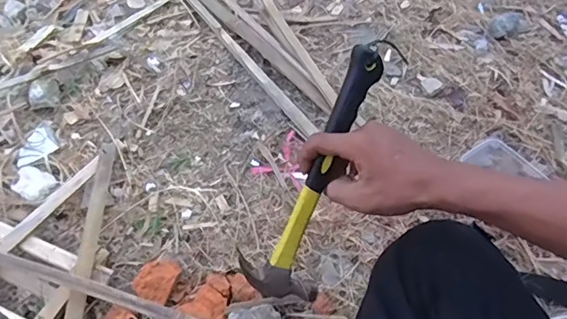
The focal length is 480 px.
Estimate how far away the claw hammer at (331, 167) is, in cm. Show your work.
Edges: (368, 42), (268, 298)
Actual span across the view ≈ 26.3 cm
Apparent span = √((368 - 268)² + (298 - 42)²) = 275 px
Distance = focal length × actual span / apparent span = 480 × 26.3 / 275 = 45.9 cm
